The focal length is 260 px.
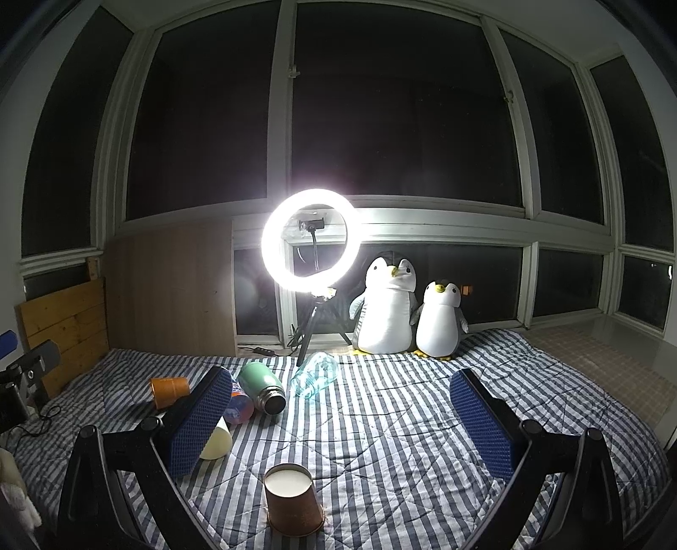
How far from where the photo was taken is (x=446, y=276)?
86.3 centimetres

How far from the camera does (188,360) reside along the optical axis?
679 millimetres

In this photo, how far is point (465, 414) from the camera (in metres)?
0.091

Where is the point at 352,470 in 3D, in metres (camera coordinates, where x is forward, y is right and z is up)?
(0.338, 0.022, -0.275)

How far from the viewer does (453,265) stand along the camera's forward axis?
85.5 centimetres

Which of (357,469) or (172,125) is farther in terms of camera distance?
(172,125)

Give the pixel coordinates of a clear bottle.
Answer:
[315, 379]

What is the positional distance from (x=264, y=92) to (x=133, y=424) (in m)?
1.027

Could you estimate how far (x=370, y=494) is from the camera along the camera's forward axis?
287 mm

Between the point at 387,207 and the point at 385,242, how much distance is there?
110mm

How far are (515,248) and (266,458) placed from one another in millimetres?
1057

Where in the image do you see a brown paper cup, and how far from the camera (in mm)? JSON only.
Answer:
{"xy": [294, 506], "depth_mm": 210}

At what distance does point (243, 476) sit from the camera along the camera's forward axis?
0.313m

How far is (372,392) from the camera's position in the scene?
55.4 centimetres

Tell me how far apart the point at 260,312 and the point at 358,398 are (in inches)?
19.06

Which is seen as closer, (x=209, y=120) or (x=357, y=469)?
(x=357, y=469)

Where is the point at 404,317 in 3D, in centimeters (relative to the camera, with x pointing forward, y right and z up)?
(74.0, 19.0, -7.1)

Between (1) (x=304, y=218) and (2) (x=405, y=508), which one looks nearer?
(2) (x=405, y=508)

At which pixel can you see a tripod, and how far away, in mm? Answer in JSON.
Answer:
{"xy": [311, 241], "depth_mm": 744}

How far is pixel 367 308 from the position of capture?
76.9 centimetres
